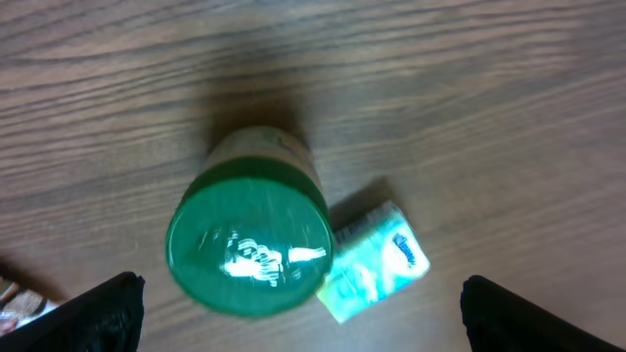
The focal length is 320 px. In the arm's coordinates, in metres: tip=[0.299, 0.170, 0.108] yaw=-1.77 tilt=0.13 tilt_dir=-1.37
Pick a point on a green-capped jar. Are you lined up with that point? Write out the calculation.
Green-capped jar: pixel (248, 241)
Going straight down, the gripper lands at: (300, 237)
Error right in the picture ≈ -0.020 m
Error up in the picture ≈ 0.000 m
Picture right, in the arm's axes = (cos(yaw), sin(yaw)) = (cos(-1.77), sin(-1.77)) = (-0.198, -0.980)
Picture up, in the arm's axes = (-sin(yaw), cos(yaw)) = (0.980, -0.198)
Move = error right × picture right + error up × picture up = -0.020 × (-0.198, -0.980) + 0.000 × (0.980, -0.198) = (0.004, 0.020) m
Goal = tip + move = (0.299, 0.170) + (0.004, 0.020) = (0.303, 0.190) m
Length of the move = √(0.004² + 0.020²) = 0.02040 m
Lined up (within 0.02 m)? 0.02040 ≥ 0.02, so no
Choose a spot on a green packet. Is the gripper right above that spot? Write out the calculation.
Green packet: pixel (381, 262)
Going straight down, the gripper lands at: (300, 237)
Error right in the picture ≈ 0.054 m
Error up in the picture ≈ -0.057 m
Picture right, in the arm's axes = (cos(yaw), sin(yaw)) = (cos(-1.77), sin(-1.77)) = (-0.198, -0.980)
Picture up, in the arm's axes = (-sin(yaw), cos(yaw)) = (0.980, -0.198)
Move = error right × picture right + error up × picture up = 0.054 × (-0.198, -0.980) + (-0.057) × (0.980, -0.198) = (-0.067, -0.042) m
Goal = tip + move = (0.299, 0.170) + (-0.067, -0.042) = (0.232, 0.128) m
Length of the move = √((-0.067)² + (-0.042)²) = 0.079 m
Lined up (within 0.02 m)? 0.079 ≥ 0.02, so no
